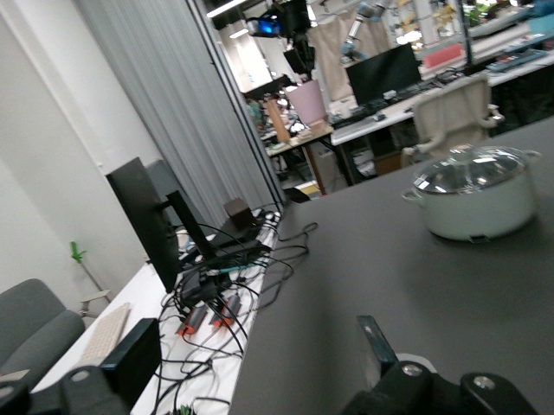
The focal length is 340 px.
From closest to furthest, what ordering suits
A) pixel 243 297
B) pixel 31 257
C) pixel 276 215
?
pixel 243 297
pixel 276 215
pixel 31 257

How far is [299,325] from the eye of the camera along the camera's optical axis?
2.437 ft

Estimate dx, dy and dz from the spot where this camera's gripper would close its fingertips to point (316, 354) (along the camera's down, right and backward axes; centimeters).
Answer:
(21.7, 8.1, -48.4)

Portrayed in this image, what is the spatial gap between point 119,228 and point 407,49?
101.11 inches

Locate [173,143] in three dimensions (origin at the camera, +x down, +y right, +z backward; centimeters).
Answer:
(-52.7, -83.2, -262.1)

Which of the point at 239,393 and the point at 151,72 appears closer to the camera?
the point at 239,393

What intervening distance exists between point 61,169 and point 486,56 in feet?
10.522

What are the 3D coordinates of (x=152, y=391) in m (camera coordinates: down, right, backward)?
(0.404, -0.285, -0.746)

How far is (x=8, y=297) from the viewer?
1669 millimetres

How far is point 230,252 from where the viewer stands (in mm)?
1102

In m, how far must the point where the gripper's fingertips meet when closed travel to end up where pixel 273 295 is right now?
0.751

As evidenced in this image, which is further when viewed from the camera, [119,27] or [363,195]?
[119,27]

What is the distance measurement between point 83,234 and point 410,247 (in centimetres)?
232.6

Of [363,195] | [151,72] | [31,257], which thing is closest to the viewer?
[363,195]

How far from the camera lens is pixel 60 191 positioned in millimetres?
2278

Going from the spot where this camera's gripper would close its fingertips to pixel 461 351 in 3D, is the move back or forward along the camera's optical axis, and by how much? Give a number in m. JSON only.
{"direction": "forward", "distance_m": 0.367}

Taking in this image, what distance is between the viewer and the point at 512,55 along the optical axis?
235.8 centimetres

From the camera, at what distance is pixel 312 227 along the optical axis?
1.185 m

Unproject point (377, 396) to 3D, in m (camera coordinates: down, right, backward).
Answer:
(0.048, 0.026, -0.087)

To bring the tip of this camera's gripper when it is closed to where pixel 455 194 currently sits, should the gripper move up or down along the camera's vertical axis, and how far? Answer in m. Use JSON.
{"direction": "up", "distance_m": 0.097}

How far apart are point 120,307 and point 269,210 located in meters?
0.685

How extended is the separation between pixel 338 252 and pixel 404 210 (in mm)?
253

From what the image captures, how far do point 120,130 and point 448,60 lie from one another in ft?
9.695

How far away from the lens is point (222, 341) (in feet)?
2.655

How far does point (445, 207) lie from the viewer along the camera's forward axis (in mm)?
744

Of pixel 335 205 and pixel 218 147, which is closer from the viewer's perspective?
pixel 335 205

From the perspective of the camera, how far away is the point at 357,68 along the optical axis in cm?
262.6
